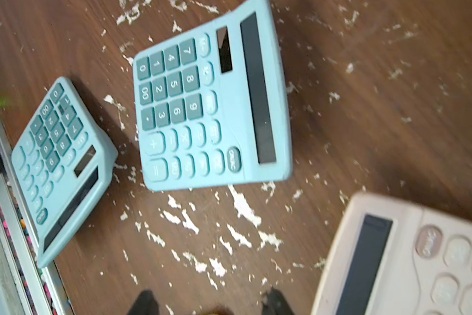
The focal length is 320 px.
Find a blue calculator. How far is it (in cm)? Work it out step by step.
Location: (212, 112)
Endpoints: (202, 25), (220, 185)
Apparent span = √((220 − 202)² + (185 − 25)²) = 161 px
Actual span ≈ 11.7 cm
Distance from the camera = focal length × actual span ÷ apparent span = 320 × 11.7 ÷ 161 = 23.3 cm
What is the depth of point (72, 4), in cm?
35.9
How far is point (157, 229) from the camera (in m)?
0.295
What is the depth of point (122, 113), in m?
0.319
